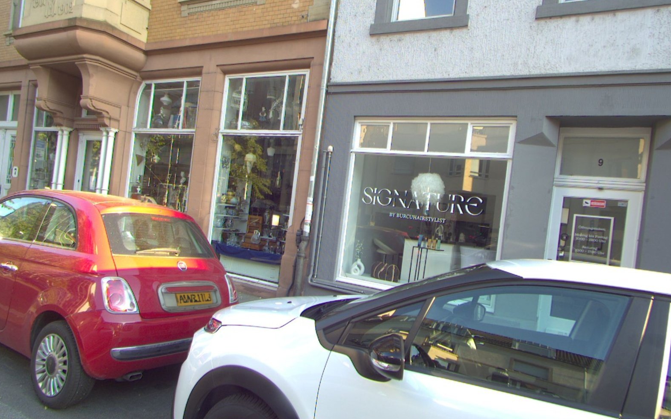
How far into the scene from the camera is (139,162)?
372 inches

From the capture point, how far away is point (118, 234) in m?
3.20

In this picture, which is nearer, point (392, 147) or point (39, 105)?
point (392, 147)

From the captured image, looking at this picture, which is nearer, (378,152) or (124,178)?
(378,152)

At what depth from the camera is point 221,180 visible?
8161 mm

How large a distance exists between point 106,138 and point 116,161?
506mm

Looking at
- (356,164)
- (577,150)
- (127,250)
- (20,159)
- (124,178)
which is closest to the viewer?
(127,250)

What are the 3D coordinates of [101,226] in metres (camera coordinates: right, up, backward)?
(-1.80, -0.13, -3.21)

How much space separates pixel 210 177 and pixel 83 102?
313cm

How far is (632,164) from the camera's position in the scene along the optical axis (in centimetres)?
549

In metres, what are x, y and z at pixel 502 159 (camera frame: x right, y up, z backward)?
(2.24, 0.65, -5.73)

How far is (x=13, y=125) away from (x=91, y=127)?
4.19 metres

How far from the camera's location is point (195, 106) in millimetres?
8945

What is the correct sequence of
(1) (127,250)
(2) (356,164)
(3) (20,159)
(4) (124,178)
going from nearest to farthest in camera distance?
(1) (127,250)
(2) (356,164)
(4) (124,178)
(3) (20,159)

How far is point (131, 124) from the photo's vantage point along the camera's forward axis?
9206mm

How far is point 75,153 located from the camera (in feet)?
32.3

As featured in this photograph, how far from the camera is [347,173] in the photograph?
667cm

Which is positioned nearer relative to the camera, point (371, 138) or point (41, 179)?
point (371, 138)

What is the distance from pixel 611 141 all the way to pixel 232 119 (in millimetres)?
6344

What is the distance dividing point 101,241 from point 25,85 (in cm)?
1090

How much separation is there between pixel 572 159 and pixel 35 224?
622 cm

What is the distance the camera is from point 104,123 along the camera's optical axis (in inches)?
349

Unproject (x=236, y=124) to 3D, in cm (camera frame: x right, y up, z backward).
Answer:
(-191, 158, -817)
